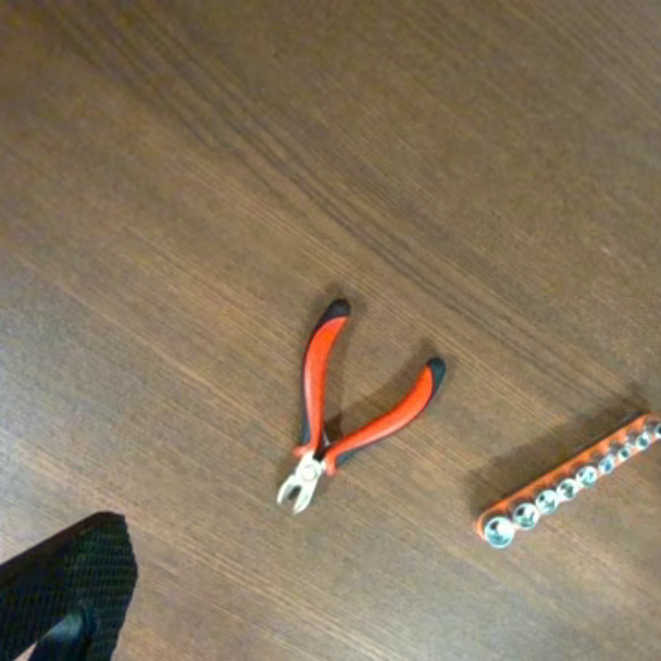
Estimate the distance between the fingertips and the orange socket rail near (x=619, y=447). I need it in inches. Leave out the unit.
10.4
